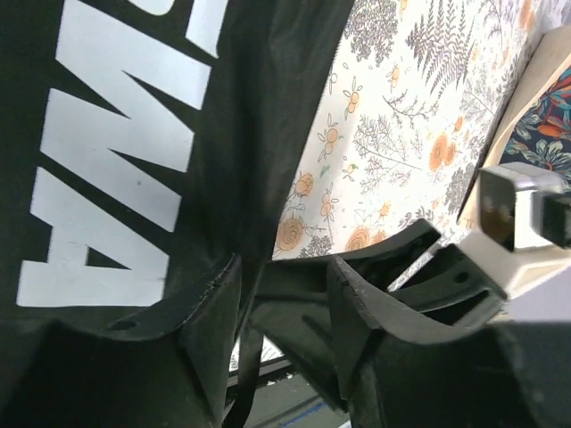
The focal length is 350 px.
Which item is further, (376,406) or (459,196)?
(459,196)

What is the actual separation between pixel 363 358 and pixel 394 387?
2.4 cm

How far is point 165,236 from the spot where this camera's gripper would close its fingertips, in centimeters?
6.9

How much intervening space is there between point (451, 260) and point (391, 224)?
0.652ft

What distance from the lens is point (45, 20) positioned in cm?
12.3

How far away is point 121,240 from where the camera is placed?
164 mm

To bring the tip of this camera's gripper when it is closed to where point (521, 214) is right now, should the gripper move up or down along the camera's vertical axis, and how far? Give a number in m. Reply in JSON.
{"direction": "up", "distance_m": 0.021}

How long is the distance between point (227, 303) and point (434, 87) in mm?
338

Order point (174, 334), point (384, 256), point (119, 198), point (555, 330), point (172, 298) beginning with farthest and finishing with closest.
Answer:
point (384, 256) → point (119, 198) → point (172, 298) → point (174, 334) → point (555, 330)

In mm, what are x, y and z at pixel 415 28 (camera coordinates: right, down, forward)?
(113, -166, 302)

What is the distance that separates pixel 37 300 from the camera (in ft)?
0.478

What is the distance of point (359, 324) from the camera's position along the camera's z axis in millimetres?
89

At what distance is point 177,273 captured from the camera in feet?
0.622

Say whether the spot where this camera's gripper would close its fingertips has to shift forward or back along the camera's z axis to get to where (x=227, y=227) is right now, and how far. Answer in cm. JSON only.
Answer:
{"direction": "forward", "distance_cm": 5.8}

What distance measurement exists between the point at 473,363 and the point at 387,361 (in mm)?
25

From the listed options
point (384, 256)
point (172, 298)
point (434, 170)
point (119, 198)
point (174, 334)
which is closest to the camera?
point (174, 334)

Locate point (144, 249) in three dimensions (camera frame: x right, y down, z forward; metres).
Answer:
(-0.071, 0.016, 0.173)

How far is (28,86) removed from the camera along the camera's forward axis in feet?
0.411

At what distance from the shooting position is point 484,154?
55.3 cm

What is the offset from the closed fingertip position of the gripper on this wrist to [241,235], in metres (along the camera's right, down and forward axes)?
(-0.026, -0.008, 0.065)

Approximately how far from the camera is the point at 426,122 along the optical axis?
37.2 centimetres

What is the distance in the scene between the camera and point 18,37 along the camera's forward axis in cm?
12.0

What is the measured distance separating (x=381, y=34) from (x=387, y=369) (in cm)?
27.5

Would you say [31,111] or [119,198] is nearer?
[31,111]

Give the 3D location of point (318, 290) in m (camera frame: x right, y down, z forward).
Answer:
(0.020, 0.046, 0.221)

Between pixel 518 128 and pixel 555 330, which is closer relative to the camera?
pixel 555 330

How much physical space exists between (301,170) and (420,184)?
21.6 centimetres
